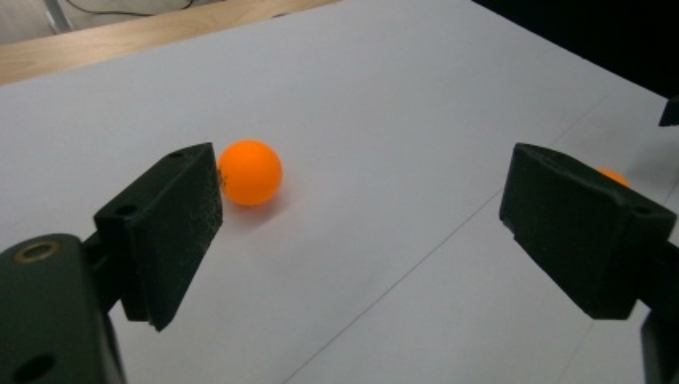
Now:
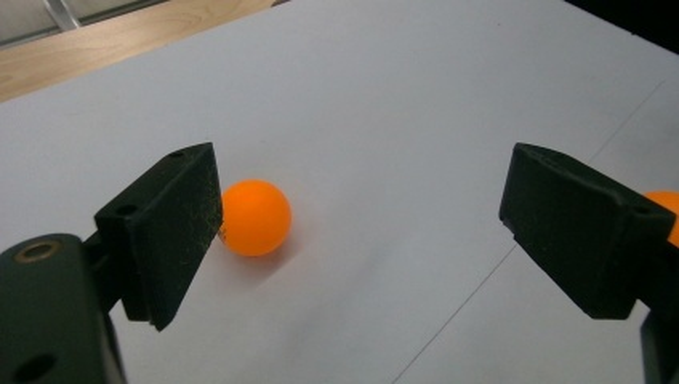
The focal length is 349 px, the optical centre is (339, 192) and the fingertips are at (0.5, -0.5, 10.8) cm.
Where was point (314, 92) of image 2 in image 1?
[307, 85]
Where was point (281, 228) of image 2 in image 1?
[273, 182]
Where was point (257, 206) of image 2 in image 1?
[253, 163]
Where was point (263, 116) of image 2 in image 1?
[259, 101]
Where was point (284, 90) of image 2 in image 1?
[280, 82]
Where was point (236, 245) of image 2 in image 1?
[233, 194]
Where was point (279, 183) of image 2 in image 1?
[272, 145]
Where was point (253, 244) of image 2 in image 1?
[248, 194]
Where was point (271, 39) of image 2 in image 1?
[271, 42]
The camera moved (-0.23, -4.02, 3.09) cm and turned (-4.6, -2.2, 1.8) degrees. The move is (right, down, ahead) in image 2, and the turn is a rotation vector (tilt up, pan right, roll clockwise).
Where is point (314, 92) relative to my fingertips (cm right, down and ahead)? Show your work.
In image 1: (307, 85)
Lens distortion: small
Without the rotation = (307, 85) rotated by (4.6, 2.2, -1.8) degrees = (316, 55)
Disparity in y = 55 − 92 = -37 px
Pixels from centre = 55 − 192 = -137 px
Depth = (focal length × move down − pixels from centre × move ahead) ÷ disparity = (349 × (-4.02) − (-137) × 3.09) ÷ (-37) = (-1402.98 − (-423.33)) ÷ (-37) = -979.65 ÷ (-37) = 26.5 cm
Right of the camera = (x − centre x) × depth ÷ focal length = (314 − 339) × 26.5 ÷ 349 = -1.9 cm
Down from the camera = (y − centre y) × depth ÷ focal length = (92 − 192) × 26.5 ÷ 349 = -7.6 cm
From the fingertips = (right, down, depth) − fingertips = (-1.9, -7.6, 26.5) − (0.5, -0.5, 10.8) = (-2.4, -7.1, 15.7) cm
Between the fingers? no
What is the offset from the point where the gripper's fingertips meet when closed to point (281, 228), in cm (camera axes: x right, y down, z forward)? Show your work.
In image 1: (273, 182)
Lens distortion: small
Without the rotation = (273, 182) rotated by (4.6, 2.2, -1.8) degrees = (286, 156)
Disparity in y = 156 − 228 = -72 px
Pixels from centre = 156 − 192 = -36 px
Depth = (focal length × move down − pixels from centre × move ahead) ÷ disparity = (349 × (-4.02) − (-36) × 3.09) ÷ (-72) = (-1402.98 − (-111.24)) ÷ (-72) = -1291.74 ÷ (-72) = 17.9 cm
Right of the camera = (x − centre x) × depth ÷ focal length = (281 − 339) × 17.9 ÷ 349 = -3.0 cm
Down from the camera = (y − centre y) × depth ÷ focal length = (228 − 192) × 17.9 ÷ 349 = 1.8 cm
From the fingertips = (right, down, depth) − fingertips = (-3.0, 1.8, 17.9) − (0.5, -0.5, 10.8) = (-3.5, 2.3, 7.1) cm
Between the fingers? no
